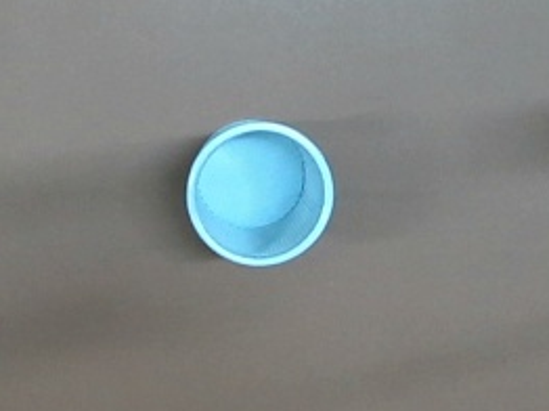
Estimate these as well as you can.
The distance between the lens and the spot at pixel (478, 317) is 636 mm.
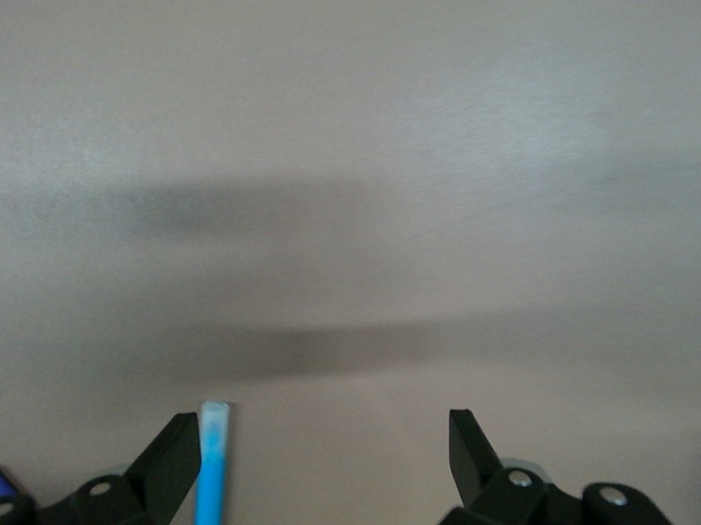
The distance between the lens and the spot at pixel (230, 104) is 227 mm.
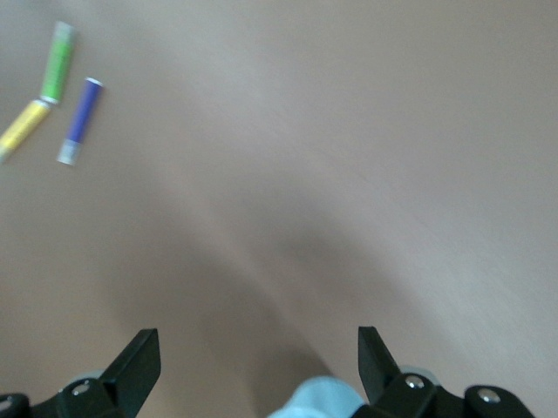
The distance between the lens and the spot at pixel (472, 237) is 311 mm.
